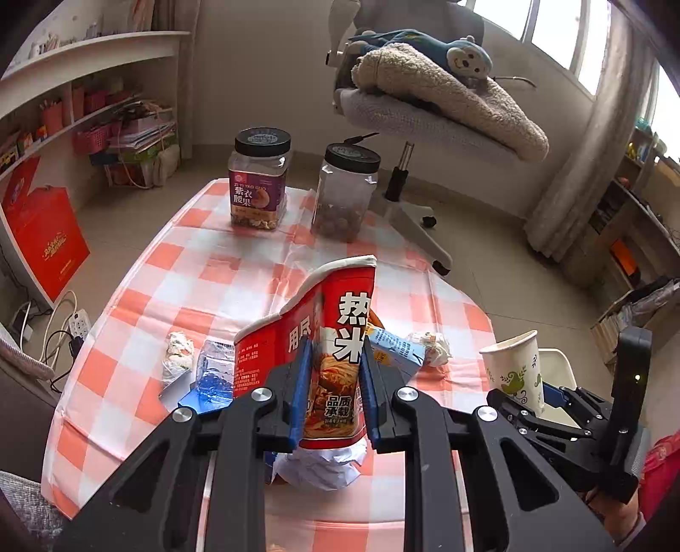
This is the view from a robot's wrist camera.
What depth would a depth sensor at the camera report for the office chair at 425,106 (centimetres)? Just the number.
44.0
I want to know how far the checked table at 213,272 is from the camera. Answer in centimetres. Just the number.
37.4
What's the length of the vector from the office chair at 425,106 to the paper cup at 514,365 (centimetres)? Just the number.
51.7
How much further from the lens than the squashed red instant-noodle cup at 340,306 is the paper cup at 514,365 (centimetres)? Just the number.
6.2
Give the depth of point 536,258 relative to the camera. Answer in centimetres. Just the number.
118.3
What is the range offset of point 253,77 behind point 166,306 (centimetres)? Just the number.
58.5
